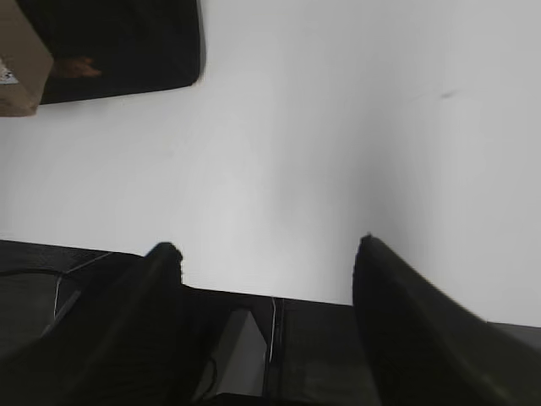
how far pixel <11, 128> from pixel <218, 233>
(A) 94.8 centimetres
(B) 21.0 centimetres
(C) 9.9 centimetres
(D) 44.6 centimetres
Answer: (B)
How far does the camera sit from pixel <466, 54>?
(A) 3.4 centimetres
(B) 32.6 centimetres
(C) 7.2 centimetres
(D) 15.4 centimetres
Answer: (B)
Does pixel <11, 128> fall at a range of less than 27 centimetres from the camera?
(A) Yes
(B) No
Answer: (B)
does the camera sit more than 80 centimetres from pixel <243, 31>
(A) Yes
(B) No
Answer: (B)
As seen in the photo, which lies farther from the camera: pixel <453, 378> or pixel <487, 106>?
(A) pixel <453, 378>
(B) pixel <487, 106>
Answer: (B)
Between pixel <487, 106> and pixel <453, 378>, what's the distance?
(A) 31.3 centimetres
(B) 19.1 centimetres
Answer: (A)
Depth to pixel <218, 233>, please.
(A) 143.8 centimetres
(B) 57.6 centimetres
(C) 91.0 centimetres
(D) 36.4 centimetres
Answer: (D)
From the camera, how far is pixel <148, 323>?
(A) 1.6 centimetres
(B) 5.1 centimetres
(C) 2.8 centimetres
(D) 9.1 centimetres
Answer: (D)
